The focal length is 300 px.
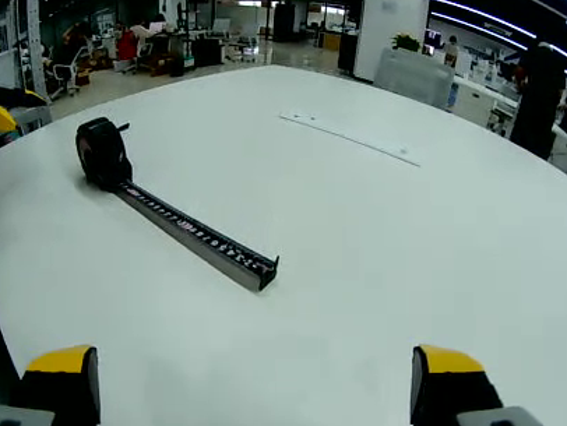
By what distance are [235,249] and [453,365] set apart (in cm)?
20.4

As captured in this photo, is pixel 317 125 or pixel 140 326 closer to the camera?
pixel 140 326

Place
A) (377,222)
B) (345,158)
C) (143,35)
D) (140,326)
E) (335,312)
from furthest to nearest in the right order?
(143,35) > (345,158) > (377,222) > (335,312) > (140,326)

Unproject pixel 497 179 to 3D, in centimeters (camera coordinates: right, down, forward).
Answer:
(45.3, -6.9, 50.0)

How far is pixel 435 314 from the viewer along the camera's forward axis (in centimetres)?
23.4

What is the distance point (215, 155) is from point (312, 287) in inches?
10.38

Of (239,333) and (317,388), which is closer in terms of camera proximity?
(317,388)

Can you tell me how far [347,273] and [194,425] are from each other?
0.184m

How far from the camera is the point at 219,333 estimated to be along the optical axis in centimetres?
20.5

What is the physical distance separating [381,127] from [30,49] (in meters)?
1.184

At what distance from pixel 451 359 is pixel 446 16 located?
730.3 centimetres

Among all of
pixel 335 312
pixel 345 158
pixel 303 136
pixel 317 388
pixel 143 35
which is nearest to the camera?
pixel 317 388

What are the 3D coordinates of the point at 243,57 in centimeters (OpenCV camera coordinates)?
(-69.1, -289.1, 493.3)

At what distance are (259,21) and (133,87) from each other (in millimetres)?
3326

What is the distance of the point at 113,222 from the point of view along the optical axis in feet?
0.938

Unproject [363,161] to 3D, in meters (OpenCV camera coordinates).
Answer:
(0.131, -0.083, 0.464)

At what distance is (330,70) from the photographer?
5.176m

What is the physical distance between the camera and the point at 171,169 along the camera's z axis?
0.386 metres

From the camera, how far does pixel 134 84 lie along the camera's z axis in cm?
359.5

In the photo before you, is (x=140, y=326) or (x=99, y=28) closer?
(x=140, y=326)

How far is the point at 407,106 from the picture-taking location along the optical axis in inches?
33.24

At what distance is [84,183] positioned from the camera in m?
0.339

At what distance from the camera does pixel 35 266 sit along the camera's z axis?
0.218m
